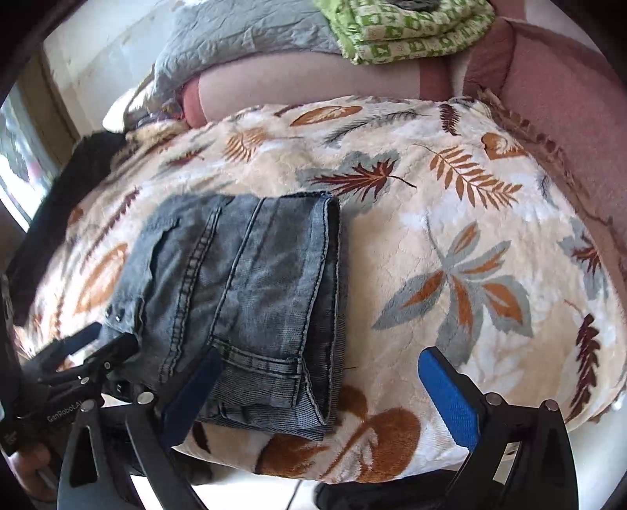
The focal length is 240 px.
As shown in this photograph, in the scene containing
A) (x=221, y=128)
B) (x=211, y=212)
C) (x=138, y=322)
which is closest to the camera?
(x=138, y=322)

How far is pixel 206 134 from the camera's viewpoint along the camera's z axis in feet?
1.56

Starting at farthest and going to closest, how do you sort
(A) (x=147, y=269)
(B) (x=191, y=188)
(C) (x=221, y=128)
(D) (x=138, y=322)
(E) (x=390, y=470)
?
(C) (x=221, y=128), (B) (x=191, y=188), (A) (x=147, y=269), (D) (x=138, y=322), (E) (x=390, y=470)

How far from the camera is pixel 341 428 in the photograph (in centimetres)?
14.4

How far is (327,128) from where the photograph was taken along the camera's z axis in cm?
37.5

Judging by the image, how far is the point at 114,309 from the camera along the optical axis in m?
0.17

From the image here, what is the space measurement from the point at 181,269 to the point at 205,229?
0.04m

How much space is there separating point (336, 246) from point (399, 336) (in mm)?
89

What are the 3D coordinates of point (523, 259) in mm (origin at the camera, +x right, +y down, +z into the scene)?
(218, -18, 185)

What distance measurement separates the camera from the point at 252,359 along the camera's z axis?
14.4 centimetres

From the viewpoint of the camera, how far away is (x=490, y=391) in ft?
0.44

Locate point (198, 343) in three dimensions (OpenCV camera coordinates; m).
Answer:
(-0.083, 0.047, 0.150)

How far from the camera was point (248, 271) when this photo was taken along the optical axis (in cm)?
17.6

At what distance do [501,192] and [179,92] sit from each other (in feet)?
2.88

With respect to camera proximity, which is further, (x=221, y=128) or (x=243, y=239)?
(x=221, y=128)

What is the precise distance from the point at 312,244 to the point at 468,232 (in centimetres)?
16.6

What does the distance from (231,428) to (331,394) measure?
3.48 inches

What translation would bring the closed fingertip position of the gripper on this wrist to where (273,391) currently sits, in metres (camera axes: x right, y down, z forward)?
(-0.028, 0.033, 0.003)

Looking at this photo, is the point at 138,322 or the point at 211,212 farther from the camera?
the point at 211,212

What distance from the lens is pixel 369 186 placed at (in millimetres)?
270

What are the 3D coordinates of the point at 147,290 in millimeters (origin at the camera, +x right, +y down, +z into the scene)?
(-142, 12, 164)

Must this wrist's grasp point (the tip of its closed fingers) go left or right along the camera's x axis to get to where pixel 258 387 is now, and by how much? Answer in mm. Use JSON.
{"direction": "left", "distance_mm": 38}

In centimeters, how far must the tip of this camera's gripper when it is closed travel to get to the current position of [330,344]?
2.8

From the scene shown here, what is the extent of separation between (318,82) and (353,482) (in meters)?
0.75

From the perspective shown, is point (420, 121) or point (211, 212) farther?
point (420, 121)

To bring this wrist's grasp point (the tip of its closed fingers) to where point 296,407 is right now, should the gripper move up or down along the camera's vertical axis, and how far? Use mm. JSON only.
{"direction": "down", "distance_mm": 44}

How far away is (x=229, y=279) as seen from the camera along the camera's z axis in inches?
6.83
